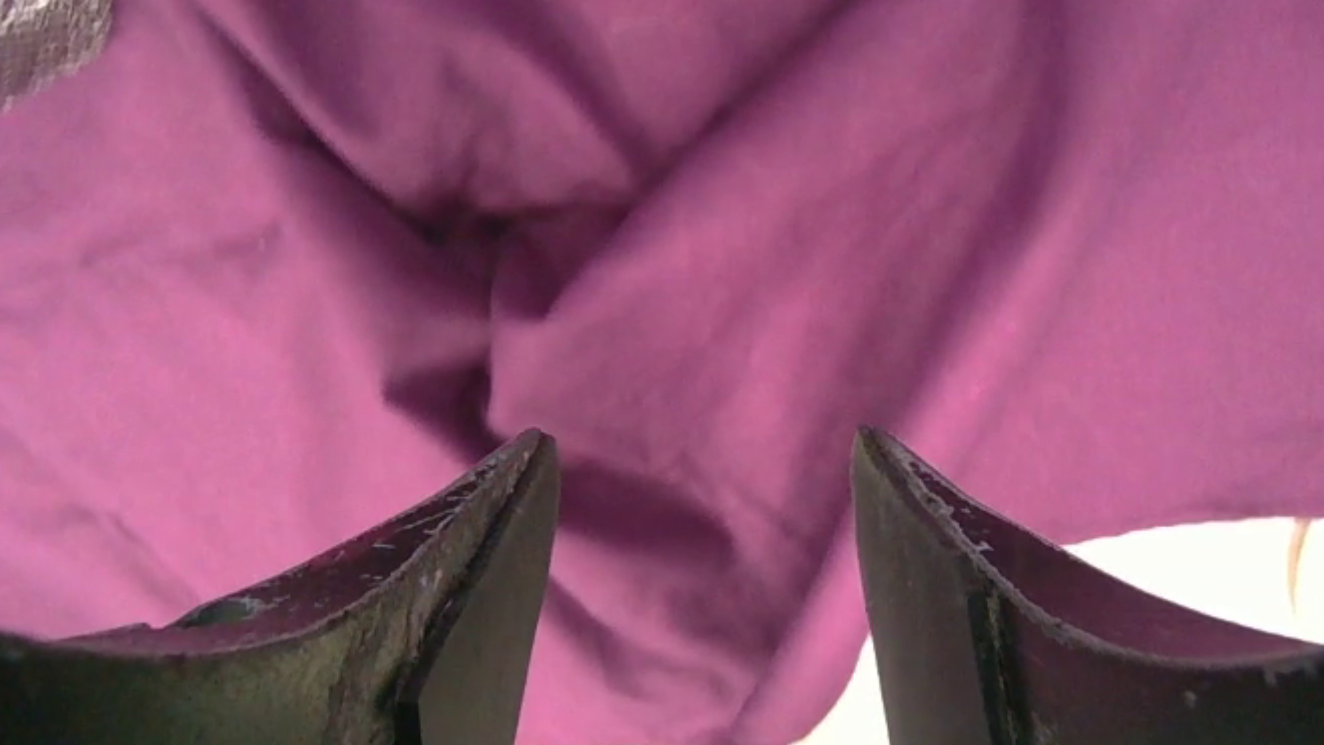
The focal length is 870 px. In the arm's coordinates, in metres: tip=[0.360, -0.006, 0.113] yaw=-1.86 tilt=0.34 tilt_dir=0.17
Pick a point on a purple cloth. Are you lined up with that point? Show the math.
Purple cloth: at (698, 149)
Going straight down, the gripper lands at: (764, 212)
Gap right in the picture ≈ -0.017 m
Gap up in the picture ≈ 0.016 m
Picture right, in the arm's axes = (cos(yaw), sin(yaw)) = (cos(-1.86), sin(-1.86)) = (-0.285, -0.958)
Picture up, in the arm's axes = (-sin(yaw), cos(yaw)) = (0.958, -0.285)
Move = gap right × picture right + gap up × picture up = -0.017 × (-0.285, -0.958) + 0.016 × (0.958, -0.285) = (0.020, 0.012) m
Target = tip + move = (0.360, -0.006) + (0.020, 0.012) = (0.380, 0.006) m
Length of the move = √(0.020² + 0.012²) = 0.023 m
Lined up (within 0.02 m)? 0.023 ≥ 0.02, so no
